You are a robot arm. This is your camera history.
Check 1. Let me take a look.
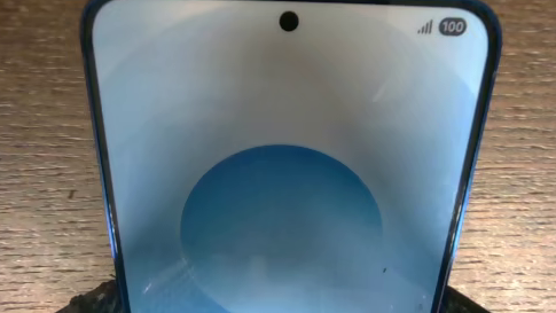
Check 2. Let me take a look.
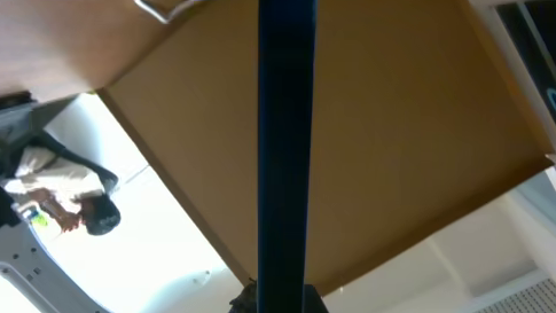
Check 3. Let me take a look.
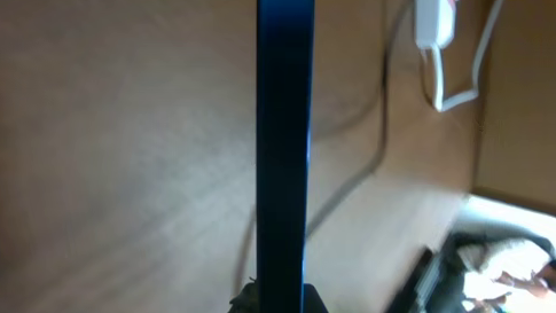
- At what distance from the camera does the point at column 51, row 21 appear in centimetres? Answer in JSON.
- {"result_cm": 13.6}
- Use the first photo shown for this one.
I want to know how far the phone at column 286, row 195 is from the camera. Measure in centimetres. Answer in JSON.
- {"result_cm": 7.4}
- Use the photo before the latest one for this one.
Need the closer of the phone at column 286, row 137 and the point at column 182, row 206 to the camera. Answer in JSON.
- {"result": "phone at column 286, row 137"}
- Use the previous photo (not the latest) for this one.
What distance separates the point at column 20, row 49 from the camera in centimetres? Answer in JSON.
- {"result_cm": 47.6}
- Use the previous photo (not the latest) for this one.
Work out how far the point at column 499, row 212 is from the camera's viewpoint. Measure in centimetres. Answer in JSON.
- {"result_cm": 233.9}
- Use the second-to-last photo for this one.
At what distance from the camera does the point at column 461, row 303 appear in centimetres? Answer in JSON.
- {"result_cm": 280.3}
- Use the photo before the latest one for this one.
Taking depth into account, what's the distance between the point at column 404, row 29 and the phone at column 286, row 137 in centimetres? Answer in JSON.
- {"result_cm": 86.5}
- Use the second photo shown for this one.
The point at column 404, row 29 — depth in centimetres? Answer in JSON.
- {"result_cm": 83.5}
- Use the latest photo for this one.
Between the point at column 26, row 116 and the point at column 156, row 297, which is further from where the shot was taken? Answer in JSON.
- {"result": "point at column 156, row 297"}
